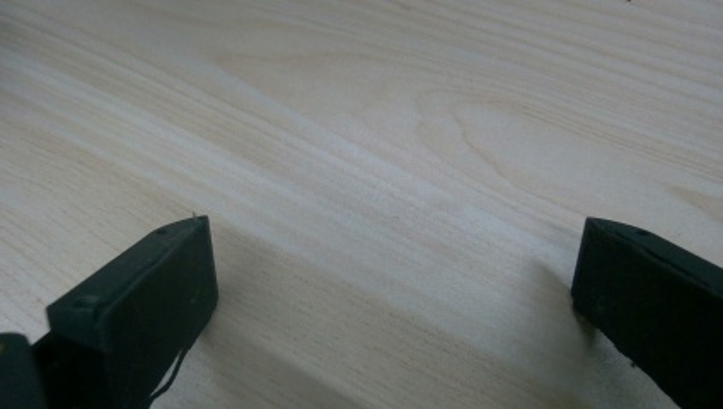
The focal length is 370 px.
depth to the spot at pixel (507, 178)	11.4 centimeters.
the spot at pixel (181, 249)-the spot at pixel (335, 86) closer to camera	The spot at pixel (181, 249).
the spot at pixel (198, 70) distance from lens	13.4 centimeters.
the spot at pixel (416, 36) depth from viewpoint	14.2 centimeters.
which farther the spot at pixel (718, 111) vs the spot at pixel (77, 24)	The spot at pixel (77, 24).
